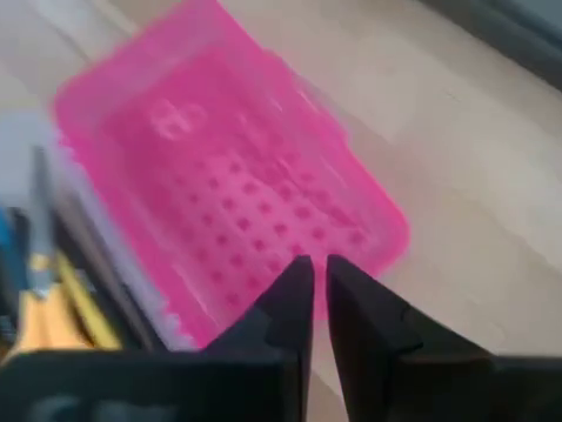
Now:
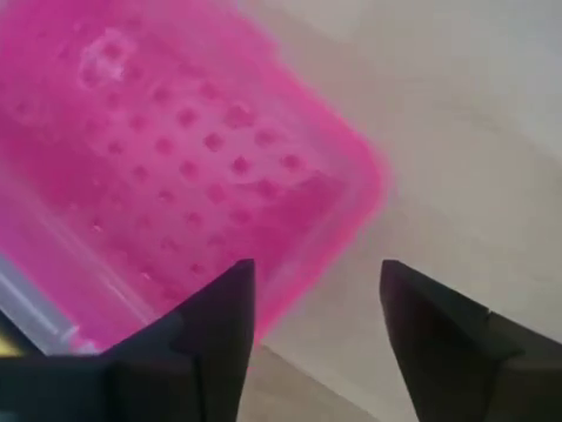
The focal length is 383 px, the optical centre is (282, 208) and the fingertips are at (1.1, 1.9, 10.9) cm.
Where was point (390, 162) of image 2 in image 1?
[412, 228]
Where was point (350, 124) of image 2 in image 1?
[387, 196]
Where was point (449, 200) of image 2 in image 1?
[452, 264]
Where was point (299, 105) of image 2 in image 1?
[352, 177]
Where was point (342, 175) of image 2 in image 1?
[376, 231]
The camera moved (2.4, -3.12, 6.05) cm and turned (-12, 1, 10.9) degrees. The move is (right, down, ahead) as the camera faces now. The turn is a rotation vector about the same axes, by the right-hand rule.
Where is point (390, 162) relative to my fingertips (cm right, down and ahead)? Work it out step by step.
Same point in image 1: (412, 228)
Lens distortion: small
Corrected for the turn = (412, 228) rotated by (12, -1, -10.9) degrees = (401, 123)
Parallax in y = 123 - 162 = -39 px
Pixels from centre = 123 - 208 = -85 px
Depth = (focal length × move down - pixels from centre × move ahead) / parallax = (383 × (-3.12) - (-85) × 6.05) / (-39) = (-1194.96 - (-514.25)) / (-39) = -680.71 / (-39) = 17.5 cm
Right of the camera = (x - centre x) × depth / focal length = (390 - 282) × 17.5 / 383 = 4.9 cm
Down from the camera = (y - centre y) × depth / focal length = (162 - 208) × 17.5 / 383 = -2.1 cm
From the fingertips = (right, down, depth) - fingertips = (4.9, -2.1, 17.5) - (1.1, 1.9, 10.9) = (3.8, -4.0, 6.6) cm
Between the fingers? no
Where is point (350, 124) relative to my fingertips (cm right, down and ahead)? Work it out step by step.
Same point in image 1: (387, 196)
Lens distortion: small
Corrected for the turn = (387, 196) rotated by (12, -1, -10.9) degrees = (371, 95)
Parallax in y = 95 - 124 = -29 px
Pixels from centre = 95 - 208 = -113 px
Depth = (focal length × move down - pixels from centre × move ahead) / parallax = (383 × (-3.12) - (-113) × 6.05) / (-29) = (-1194.96 - (-683.65)) / (-29) = -511.31 / (-29) = 17.6 cm
Right of the camera = (x - centre x) × depth / focal length = (350 - 282) × 17.6 / 383 = 3.1 cm
Down from the camera = (y - centre y) × depth / focal length = (124 - 208) × 17.6 / 383 = -3.9 cm
From the fingertips = (right, down, depth) - fingertips = (3.1, -3.9, 17.6) - (1.1, 1.9, 10.9) = (2.0, -5.8, 6.7) cm
Between the fingers? no
